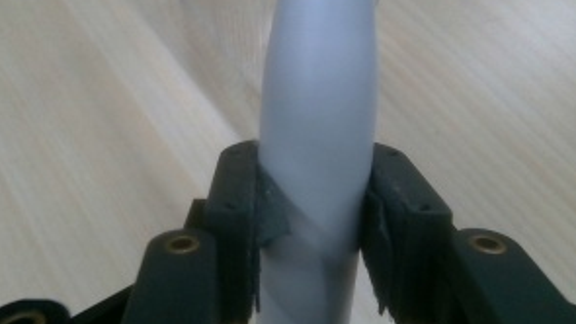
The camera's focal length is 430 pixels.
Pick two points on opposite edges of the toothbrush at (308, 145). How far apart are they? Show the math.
Actual size ≈ 2.3 cm
Edge pixels: (261, 142), (372, 150)
Size in the image = √((372 − 261)² + (150 − 142)²) = 111 px
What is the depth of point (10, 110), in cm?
24.2
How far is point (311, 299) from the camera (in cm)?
9.4
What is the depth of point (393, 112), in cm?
25.3
